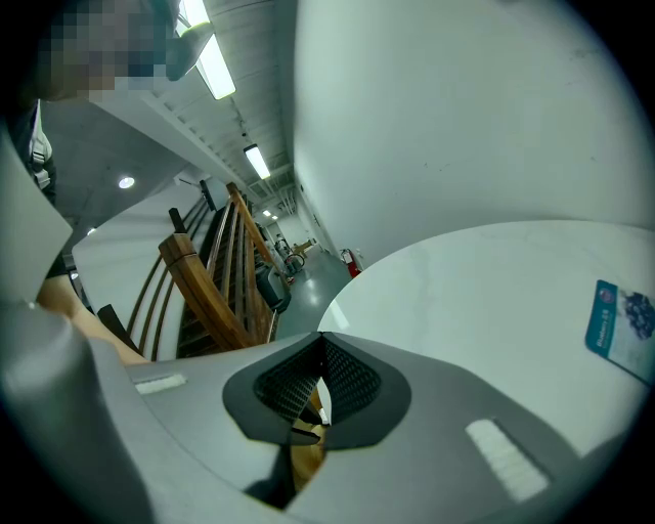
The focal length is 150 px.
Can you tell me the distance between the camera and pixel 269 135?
1.937m

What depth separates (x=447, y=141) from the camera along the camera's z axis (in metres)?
0.323

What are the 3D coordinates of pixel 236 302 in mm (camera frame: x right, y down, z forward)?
(-781, 400, 1250)

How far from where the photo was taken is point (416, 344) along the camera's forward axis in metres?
0.166

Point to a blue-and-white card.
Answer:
(619,318)

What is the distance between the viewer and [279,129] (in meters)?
1.903

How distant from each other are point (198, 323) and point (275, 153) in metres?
3.053

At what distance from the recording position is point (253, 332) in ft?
4.307

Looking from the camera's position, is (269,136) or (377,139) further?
(269,136)

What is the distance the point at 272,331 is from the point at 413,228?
69.57 inches

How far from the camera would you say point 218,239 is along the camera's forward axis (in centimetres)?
127.4

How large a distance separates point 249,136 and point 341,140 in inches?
67.43

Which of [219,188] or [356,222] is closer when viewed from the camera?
[356,222]

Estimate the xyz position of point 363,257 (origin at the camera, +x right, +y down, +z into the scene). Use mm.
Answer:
(432, -5, 1660)

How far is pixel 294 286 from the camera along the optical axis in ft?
9.810

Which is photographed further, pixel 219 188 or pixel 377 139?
pixel 219 188

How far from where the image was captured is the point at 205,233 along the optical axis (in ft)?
10.379

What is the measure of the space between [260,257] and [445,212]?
268.7 centimetres
